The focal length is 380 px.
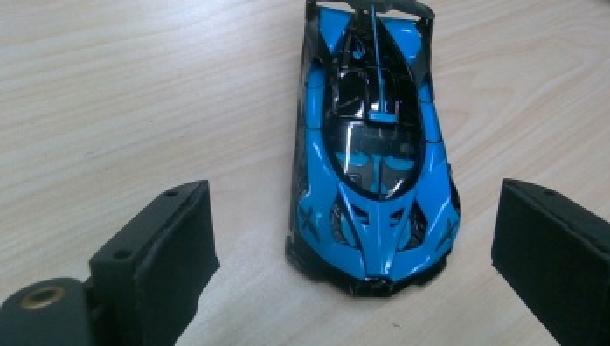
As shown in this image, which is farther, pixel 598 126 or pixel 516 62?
pixel 516 62

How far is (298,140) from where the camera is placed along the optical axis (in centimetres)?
16.6

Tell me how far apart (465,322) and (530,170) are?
0.094 metres

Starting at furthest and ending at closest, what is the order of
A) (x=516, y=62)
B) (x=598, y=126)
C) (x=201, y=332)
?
(x=516, y=62) → (x=598, y=126) → (x=201, y=332)

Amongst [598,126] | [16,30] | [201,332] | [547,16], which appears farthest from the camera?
[547,16]

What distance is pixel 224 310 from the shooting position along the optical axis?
14.1cm

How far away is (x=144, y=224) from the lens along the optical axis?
75 mm

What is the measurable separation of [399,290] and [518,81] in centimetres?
16.4

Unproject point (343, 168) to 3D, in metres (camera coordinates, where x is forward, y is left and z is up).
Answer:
(0.151, -0.015, 0.002)

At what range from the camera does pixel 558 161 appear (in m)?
0.202

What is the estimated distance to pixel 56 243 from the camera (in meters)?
0.145

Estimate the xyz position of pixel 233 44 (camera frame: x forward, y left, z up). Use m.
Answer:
(0.213, 0.040, 0.071)

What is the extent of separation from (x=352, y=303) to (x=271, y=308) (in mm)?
32

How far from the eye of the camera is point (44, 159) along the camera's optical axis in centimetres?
16.2

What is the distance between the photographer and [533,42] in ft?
0.835

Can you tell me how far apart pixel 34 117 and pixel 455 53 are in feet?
0.755

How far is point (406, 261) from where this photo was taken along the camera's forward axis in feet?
0.468

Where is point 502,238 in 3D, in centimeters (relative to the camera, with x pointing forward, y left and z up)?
(9.0, -4.8, -1.6)

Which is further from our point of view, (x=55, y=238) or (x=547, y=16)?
(x=547, y=16)

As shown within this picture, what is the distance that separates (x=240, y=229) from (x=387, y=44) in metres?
0.110

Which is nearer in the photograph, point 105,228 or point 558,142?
point 105,228

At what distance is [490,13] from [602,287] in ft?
0.840

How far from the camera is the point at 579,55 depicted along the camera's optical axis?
255 mm
